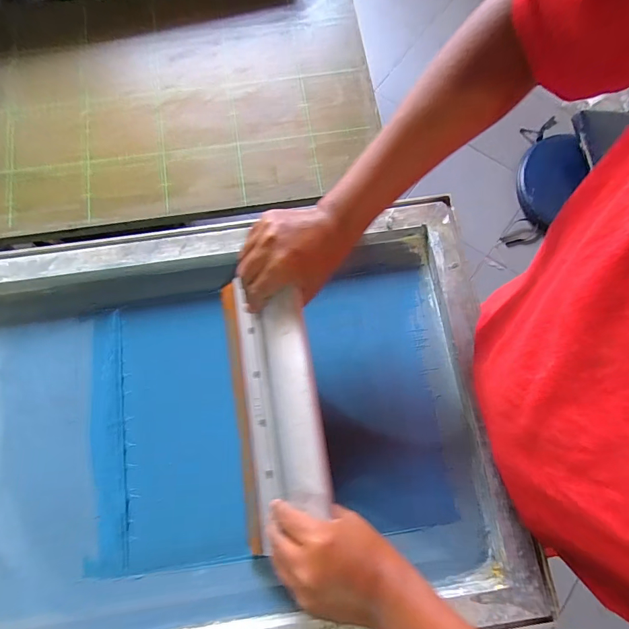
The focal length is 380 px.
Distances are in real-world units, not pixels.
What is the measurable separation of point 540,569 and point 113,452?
18.39 inches

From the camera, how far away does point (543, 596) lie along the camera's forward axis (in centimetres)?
34.2

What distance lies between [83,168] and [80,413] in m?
0.330

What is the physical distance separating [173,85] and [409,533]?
656 millimetres

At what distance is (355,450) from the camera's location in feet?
1.333

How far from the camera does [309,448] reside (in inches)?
12.76

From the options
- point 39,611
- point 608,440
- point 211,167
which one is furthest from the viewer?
point 211,167

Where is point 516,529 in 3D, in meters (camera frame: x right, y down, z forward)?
(0.206, 0.219, 0.363)

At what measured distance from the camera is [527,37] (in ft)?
0.998

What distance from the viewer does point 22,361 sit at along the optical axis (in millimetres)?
441

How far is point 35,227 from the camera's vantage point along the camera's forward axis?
50.6 centimetres

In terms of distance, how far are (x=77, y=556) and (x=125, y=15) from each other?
2.937 feet

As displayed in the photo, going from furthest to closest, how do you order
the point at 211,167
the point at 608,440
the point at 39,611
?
the point at 211,167 > the point at 39,611 > the point at 608,440

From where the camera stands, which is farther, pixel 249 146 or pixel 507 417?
pixel 249 146

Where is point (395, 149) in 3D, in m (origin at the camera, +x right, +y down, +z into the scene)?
(0.075, -0.149, 0.370)

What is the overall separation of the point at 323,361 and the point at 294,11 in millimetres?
547

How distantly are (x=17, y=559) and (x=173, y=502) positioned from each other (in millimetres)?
169

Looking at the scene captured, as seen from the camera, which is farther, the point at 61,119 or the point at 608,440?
the point at 61,119

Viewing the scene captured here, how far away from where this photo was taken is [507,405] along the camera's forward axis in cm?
32.3

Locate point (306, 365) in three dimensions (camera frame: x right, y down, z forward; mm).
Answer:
(-7, 49, 347)

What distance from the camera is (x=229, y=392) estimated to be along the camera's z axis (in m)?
0.463

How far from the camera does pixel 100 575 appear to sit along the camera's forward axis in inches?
14.49
